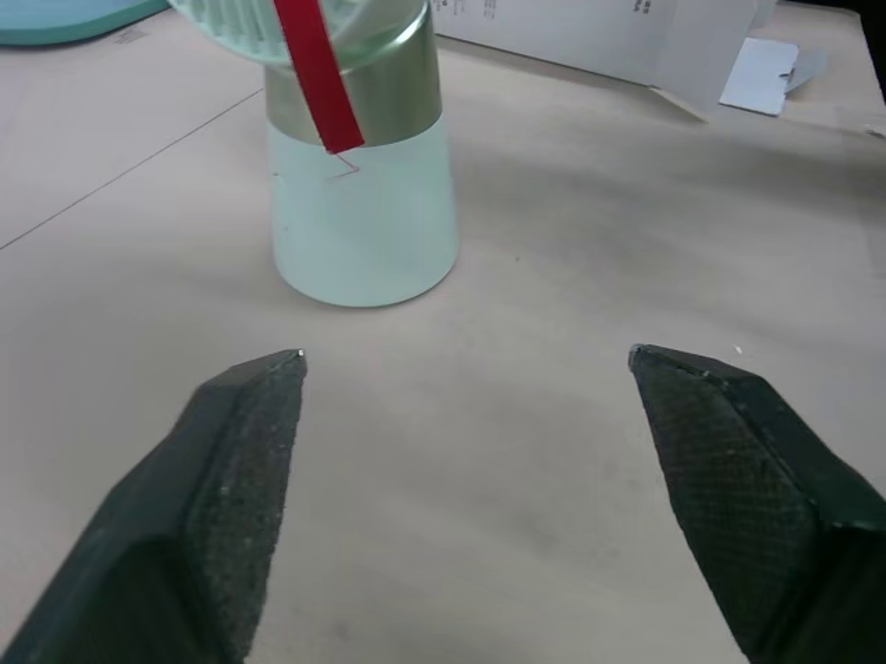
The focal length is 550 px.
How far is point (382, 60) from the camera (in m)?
0.161
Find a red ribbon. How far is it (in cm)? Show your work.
Location: (314, 76)
Endpoints: (298, 79), (338, 66)
Size in pixels = √((338 - 298)² + (79 - 66)²) = 42 px
Real size ≈ 1.0 cm
Depth = focal length · real size / size in pixels = 550 · 1.0 / 42 = 13.1 cm
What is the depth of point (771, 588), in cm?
6.4
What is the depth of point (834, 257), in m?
0.246
